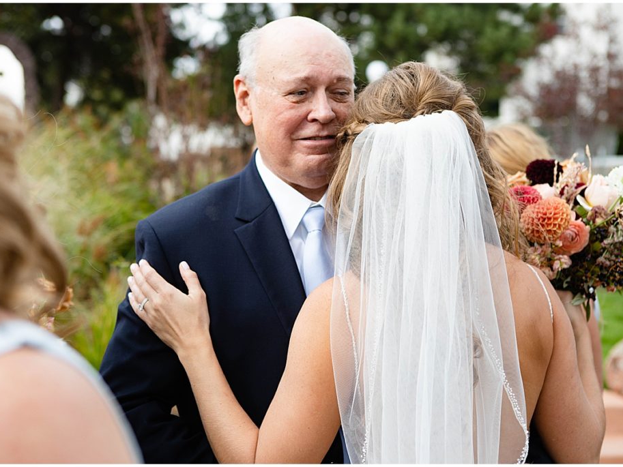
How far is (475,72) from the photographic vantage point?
17.4 meters

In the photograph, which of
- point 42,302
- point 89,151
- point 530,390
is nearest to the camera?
point 530,390

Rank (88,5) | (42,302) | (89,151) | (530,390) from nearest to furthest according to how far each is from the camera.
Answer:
(530,390)
(42,302)
(89,151)
(88,5)

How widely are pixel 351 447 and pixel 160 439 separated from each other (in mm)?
735

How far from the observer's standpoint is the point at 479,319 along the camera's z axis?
2.21 metres

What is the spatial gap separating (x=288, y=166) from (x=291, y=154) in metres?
0.06

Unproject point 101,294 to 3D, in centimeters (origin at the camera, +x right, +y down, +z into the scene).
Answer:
(-186, 54, 631)

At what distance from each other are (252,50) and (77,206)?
427 centimetres

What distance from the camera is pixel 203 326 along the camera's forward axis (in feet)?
8.50

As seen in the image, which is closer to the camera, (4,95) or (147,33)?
(4,95)

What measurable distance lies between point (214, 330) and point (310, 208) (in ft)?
2.12

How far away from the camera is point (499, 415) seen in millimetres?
2203

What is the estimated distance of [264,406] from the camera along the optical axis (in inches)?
105

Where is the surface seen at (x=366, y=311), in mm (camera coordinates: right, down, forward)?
(174, 248, 2232)

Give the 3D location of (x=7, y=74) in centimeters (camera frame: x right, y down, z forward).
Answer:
(-209, -109, 490)

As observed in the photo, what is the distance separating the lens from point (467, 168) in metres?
2.27

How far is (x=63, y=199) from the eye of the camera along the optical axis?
22.3 feet

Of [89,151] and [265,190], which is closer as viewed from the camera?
[265,190]

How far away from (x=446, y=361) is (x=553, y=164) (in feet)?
4.42

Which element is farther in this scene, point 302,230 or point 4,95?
point 302,230

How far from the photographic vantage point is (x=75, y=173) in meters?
8.13

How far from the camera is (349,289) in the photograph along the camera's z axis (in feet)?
7.44

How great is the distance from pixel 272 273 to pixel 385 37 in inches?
529
